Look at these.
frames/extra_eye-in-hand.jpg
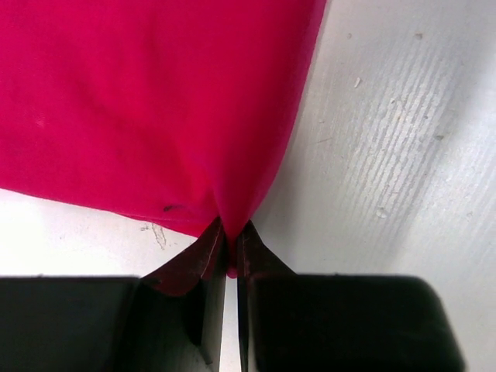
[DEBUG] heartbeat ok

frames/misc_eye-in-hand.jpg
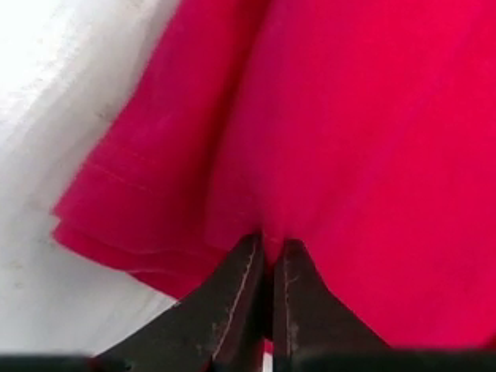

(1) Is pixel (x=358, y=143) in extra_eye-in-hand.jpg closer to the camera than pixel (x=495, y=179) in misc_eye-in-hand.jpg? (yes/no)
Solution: yes
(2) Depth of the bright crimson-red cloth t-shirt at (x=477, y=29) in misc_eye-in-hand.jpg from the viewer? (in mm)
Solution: 163 mm
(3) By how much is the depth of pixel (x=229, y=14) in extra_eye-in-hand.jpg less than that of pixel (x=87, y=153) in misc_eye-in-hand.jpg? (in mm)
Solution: 43 mm
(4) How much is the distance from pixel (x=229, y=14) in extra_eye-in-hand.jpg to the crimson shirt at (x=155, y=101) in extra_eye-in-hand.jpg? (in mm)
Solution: 47 mm
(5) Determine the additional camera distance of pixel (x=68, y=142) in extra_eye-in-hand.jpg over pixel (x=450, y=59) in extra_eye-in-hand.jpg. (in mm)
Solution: 33 mm
